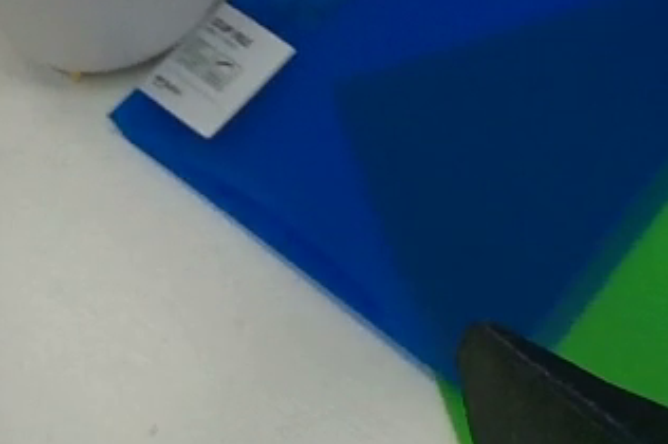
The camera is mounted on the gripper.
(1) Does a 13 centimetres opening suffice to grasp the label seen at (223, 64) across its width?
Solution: Yes.
